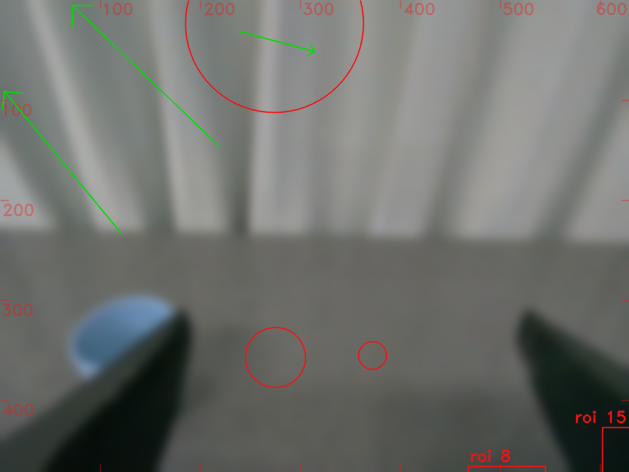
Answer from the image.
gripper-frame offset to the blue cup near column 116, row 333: left 18.2 centimeters, down 17.2 centimeters, forward 17.9 centimeters
